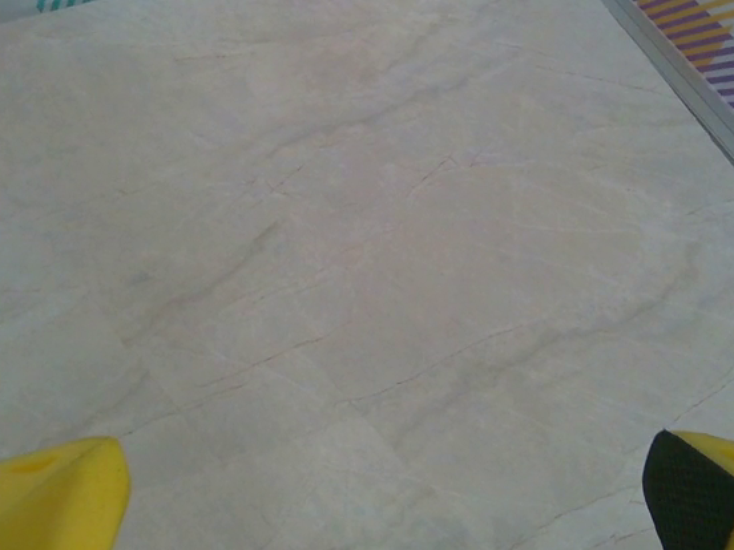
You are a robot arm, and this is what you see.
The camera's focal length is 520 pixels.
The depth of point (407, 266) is 10.2 in.
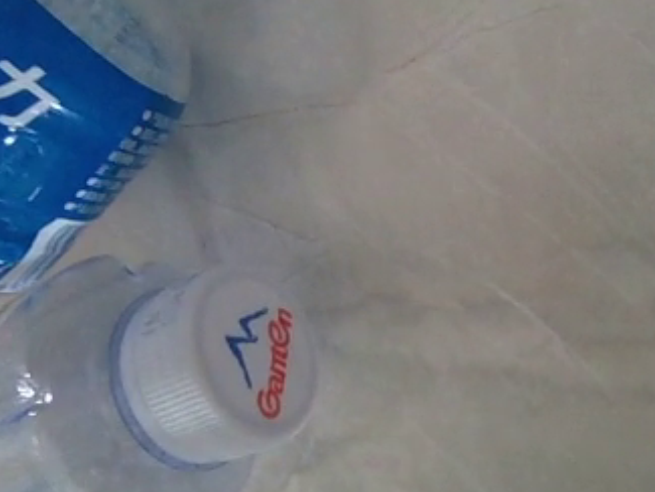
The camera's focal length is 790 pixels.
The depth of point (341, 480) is 6.6 in.
